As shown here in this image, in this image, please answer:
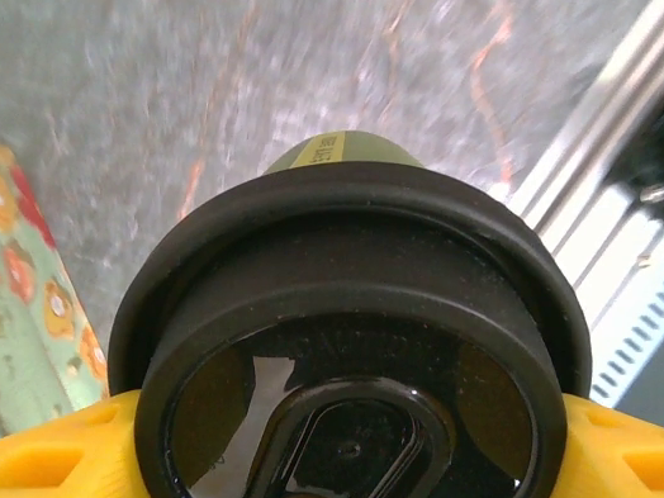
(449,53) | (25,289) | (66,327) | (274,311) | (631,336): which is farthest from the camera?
(631,336)

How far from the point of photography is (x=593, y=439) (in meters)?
0.073

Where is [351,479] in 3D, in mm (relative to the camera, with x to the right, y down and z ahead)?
(3, 38, 84)

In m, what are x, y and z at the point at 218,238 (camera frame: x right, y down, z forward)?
(-0.017, -0.002, 0.077)

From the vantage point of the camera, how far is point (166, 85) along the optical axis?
320 mm

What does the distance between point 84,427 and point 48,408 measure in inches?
8.09

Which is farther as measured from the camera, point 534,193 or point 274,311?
point 534,193

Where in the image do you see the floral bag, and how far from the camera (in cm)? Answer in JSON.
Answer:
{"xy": [0, 261], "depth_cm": 25.4}

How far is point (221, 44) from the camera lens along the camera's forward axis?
321 millimetres

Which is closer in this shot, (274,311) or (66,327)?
(274,311)

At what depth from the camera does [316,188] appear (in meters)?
0.072

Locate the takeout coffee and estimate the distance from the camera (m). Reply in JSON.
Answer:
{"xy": [346, 313], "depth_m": 0.069}

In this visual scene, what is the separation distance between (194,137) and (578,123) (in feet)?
0.887

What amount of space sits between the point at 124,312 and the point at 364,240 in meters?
0.042

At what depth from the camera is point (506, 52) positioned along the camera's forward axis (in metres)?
0.343

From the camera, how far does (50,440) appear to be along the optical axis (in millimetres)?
74

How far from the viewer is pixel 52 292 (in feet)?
0.988

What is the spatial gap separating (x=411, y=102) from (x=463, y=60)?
0.155 feet

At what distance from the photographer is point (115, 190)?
0.323 meters
